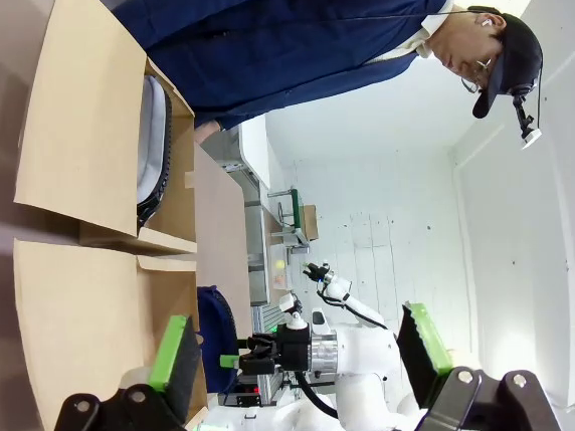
Say the depth of the point at <327, 108>. Reply in plain English.

Looks like 3.06 meters.

How much depth separates the point at <91, 370> from the point at <443, 84>? Reply in plain English.

Roughly 2.46 meters farther from the camera.

Camera-wise, the point at <190, 41> or the point at <323, 257>, which is closer? Reply in plain English.

That would be the point at <190, 41>.

Could you work out the distance between the point at <443, 84> and the point at <190, 41>? Reply in plain English.

2.62 meters

Between the point at <504, 124> and the point at <327, 108>, what's the distance? Reply in plain English.

Roughly 1.53 meters.

Give the depth of the point at <504, 124> relative to the camera. Reply in plain English.

2.58 meters from the camera.

Measure the straight-line distance from the point at <323, 257> to the point at <402, 102>. Reply in plain English.

Just about 1.69 meters.

Range to the point at <402, 102>? Reply in plain English.

It's about 2.96 meters away.

